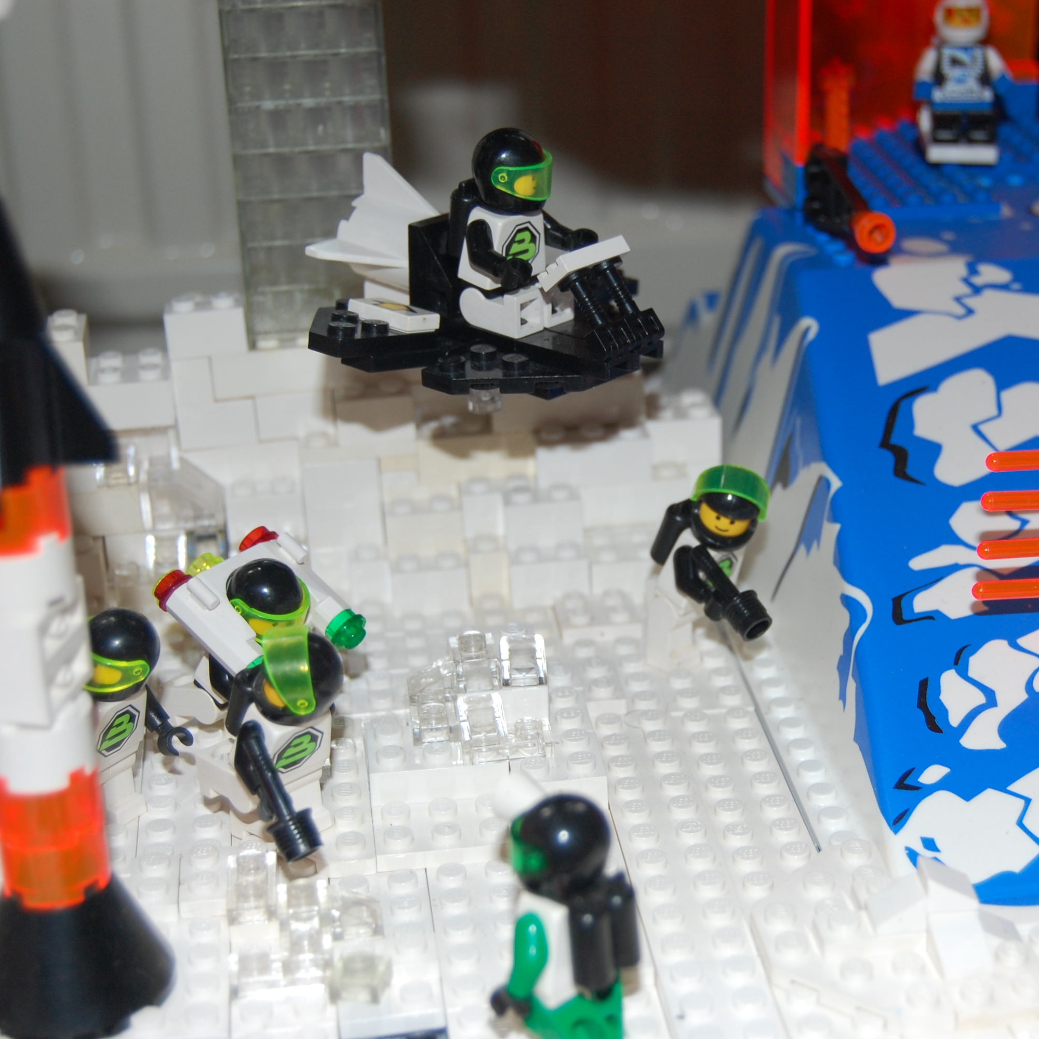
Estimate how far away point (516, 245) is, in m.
0.410
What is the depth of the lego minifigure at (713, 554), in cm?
42.7
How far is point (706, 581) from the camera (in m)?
0.415
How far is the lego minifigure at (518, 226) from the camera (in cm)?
42.2
